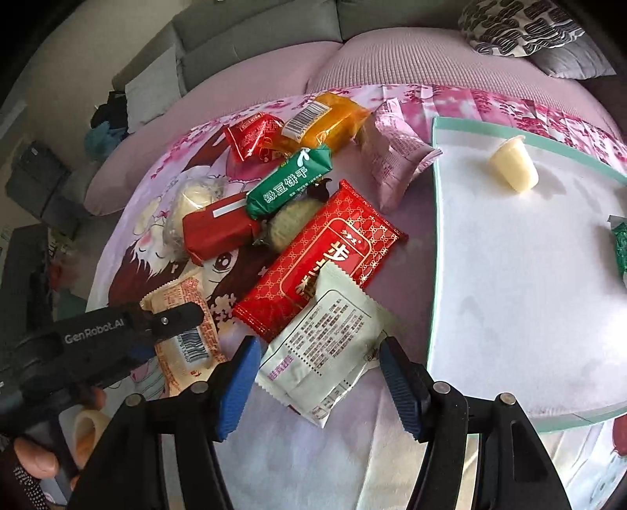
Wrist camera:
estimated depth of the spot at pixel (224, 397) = 71 millimeters
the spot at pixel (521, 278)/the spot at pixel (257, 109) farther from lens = The spot at pixel (257, 109)
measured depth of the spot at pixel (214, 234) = 177 millimeters
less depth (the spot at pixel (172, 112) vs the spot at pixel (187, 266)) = The spot at pixel (187, 266)
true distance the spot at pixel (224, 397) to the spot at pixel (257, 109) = 411 millimeters
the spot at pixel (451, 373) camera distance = 116 millimeters
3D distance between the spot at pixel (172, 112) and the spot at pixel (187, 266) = 822 millimeters
